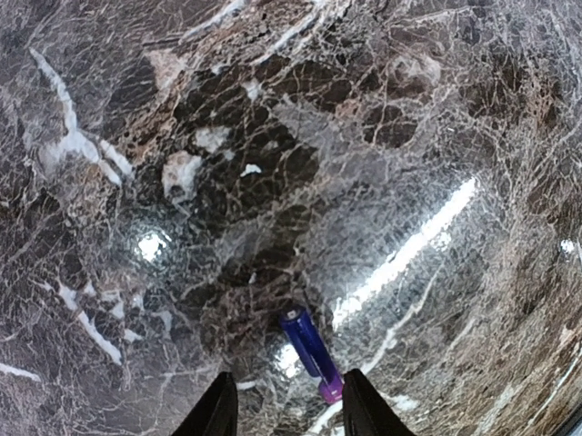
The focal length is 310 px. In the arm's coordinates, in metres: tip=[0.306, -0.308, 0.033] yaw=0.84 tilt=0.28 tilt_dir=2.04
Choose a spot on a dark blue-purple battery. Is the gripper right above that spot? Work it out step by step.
Dark blue-purple battery: at (297, 326)
Where the gripper would land: (285, 357)
Error right in the picture ≈ 0.004 m
Error up in the picture ≈ 0.018 m
Picture right, in the arm's axes = (cos(yaw), sin(yaw)) = (cos(0.84), sin(0.84)) = (0.667, 0.745)
Picture up, in the arm's axes = (-sin(yaw), cos(yaw)) = (-0.745, 0.667)
Move = error right × picture right + error up × picture up = 0.004 × (0.667, 0.745) + 0.018 × (-0.745, 0.667) = (-0.011, 0.015) m
Target = tip + move = (0.306, -0.308) + (-0.011, 0.015) = (0.295, -0.293) m
Distance to move = √((-0.011)² + 0.015²) = 0.019 m
Lined up (within 0.02 m)? 0.019 < 0.02, so yes
